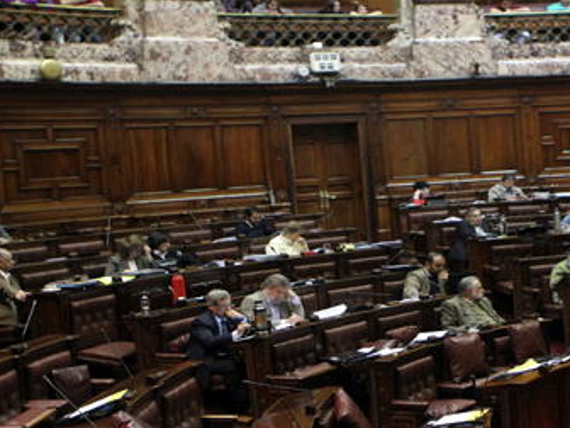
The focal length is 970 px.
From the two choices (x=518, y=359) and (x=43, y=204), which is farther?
(x=43, y=204)

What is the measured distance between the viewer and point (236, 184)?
48.2 ft

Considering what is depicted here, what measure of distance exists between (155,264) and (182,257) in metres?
0.53

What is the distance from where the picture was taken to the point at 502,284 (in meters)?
10.8

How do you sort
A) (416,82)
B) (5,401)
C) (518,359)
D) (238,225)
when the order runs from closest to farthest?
1. (5,401)
2. (518,359)
3. (238,225)
4. (416,82)

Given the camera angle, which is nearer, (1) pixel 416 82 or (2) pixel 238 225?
(2) pixel 238 225

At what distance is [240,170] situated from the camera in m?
14.7

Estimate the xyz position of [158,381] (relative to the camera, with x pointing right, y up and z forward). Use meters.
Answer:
(-0.81, -1.08, 6.43)

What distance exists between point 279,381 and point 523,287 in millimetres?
4014

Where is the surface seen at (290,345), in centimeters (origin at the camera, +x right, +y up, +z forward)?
(5, -100, 745)

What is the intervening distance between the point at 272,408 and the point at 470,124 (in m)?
10.1

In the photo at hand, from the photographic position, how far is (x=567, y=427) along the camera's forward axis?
6.94 meters

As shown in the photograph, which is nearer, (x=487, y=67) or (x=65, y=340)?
(x=65, y=340)

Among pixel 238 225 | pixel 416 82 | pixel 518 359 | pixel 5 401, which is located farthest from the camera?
pixel 416 82

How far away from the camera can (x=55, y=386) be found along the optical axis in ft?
22.2

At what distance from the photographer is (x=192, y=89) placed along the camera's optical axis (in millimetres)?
14248

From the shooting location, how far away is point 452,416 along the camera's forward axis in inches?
235

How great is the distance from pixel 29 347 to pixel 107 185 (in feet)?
21.9

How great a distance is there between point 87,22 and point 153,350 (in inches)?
293

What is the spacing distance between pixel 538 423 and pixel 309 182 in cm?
892

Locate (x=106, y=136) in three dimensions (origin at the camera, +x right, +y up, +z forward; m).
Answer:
(-2.46, 1.07, 13.89)

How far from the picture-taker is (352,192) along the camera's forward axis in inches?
609

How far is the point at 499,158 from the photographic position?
1552 cm
